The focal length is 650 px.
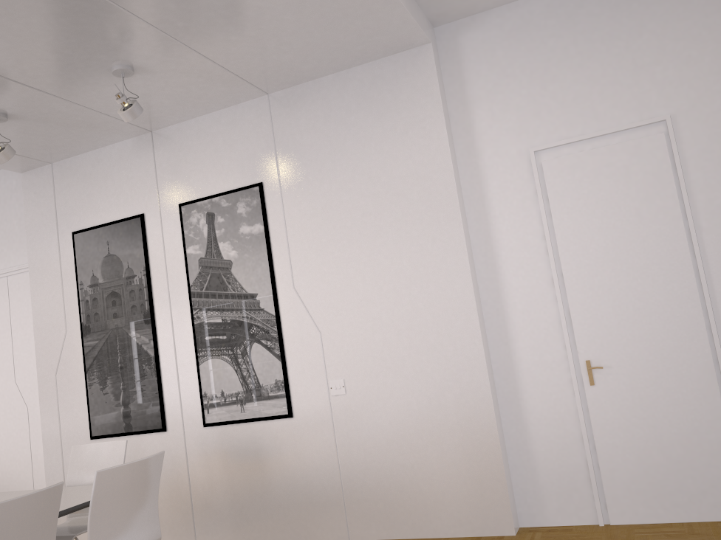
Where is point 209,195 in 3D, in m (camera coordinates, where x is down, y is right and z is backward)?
(-0.59, -1.20, -5.18)

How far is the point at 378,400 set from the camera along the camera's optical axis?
4.55m

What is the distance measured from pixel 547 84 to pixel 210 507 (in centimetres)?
394

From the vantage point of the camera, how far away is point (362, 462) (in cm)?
457

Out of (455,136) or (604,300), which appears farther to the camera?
(455,136)

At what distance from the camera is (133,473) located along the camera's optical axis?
3.18 metres

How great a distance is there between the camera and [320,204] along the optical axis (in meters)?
4.80

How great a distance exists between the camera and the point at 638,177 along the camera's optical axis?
13.5 ft

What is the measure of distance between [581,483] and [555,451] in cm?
25

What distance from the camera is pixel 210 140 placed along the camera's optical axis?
5.20 m

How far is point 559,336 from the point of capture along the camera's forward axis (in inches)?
168

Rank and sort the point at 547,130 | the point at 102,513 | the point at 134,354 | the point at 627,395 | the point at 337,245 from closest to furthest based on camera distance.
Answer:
the point at 102,513
the point at 627,395
the point at 547,130
the point at 337,245
the point at 134,354

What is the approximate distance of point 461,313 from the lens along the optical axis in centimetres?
436

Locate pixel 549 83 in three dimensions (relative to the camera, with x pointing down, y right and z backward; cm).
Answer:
(-125, 127, -438)

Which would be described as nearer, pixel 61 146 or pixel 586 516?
pixel 586 516

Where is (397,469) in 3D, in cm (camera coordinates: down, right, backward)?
(136, 25, -447)

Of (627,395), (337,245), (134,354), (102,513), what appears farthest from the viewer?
(134,354)

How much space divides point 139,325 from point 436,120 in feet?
9.46

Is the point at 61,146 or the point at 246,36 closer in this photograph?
the point at 246,36

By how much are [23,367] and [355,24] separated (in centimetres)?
439

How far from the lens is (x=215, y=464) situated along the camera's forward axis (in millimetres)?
5024

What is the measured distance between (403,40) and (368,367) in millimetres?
2271

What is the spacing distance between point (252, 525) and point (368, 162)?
2.80m
